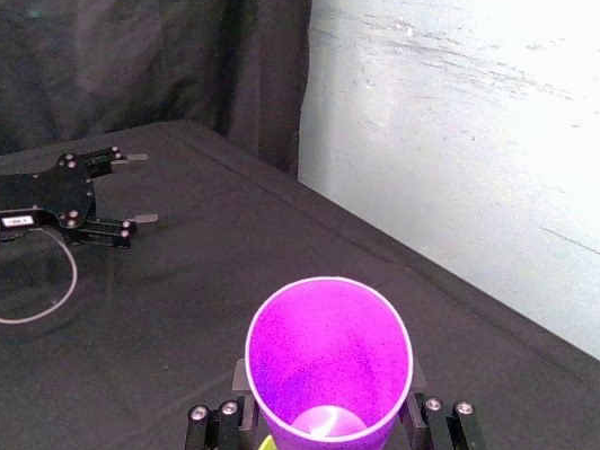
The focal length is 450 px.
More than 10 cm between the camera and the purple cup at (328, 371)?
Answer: Yes.
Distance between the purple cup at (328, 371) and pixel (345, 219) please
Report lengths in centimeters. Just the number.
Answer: 39.3
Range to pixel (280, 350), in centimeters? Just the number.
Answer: 18.0
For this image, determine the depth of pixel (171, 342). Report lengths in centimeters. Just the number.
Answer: 39.9
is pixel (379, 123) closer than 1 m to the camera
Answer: Yes.
